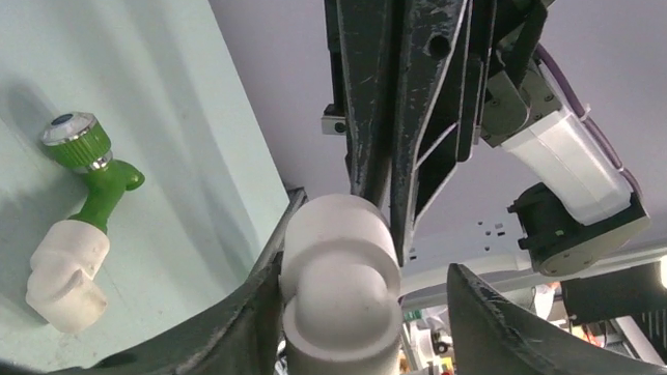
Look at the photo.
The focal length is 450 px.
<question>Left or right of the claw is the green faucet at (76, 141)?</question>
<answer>It's left for the green faucet at (76, 141).</answer>
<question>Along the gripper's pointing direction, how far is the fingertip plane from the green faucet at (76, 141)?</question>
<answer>Still 6.2 inches.</answer>
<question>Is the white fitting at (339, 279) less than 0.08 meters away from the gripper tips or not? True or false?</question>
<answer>true</answer>
